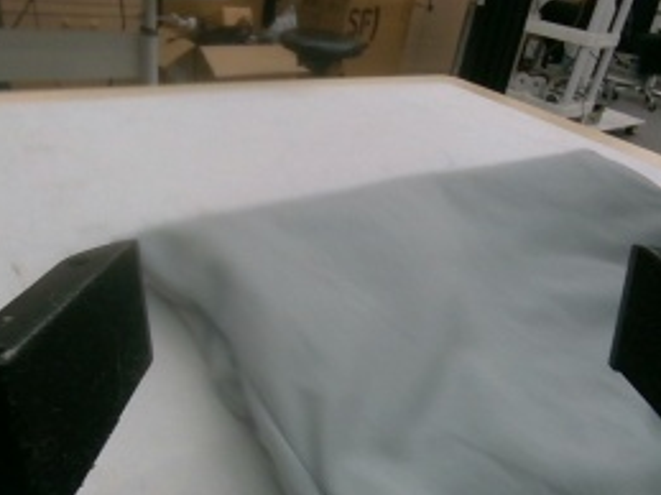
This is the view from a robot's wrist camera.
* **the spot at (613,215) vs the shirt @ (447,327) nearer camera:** The shirt @ (447,327)
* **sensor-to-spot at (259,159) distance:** 0.371 m
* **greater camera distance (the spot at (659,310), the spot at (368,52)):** The spot at (368,52)
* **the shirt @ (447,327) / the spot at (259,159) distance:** 0.189 m
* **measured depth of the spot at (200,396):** 0.187 m
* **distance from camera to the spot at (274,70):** 2.377 m
